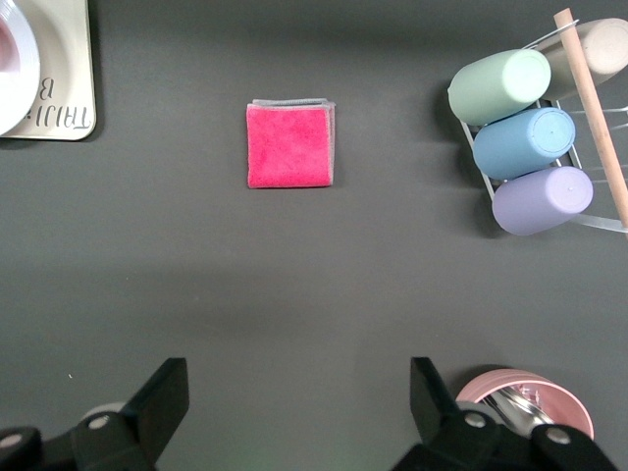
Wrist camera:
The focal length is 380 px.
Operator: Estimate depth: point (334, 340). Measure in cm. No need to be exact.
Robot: 60
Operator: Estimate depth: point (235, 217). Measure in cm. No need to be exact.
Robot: 57
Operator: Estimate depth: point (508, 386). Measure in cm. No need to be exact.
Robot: 56
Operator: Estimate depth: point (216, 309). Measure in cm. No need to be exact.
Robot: 60
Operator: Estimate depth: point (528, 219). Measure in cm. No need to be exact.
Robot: 44
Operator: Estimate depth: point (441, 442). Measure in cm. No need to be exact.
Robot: 9
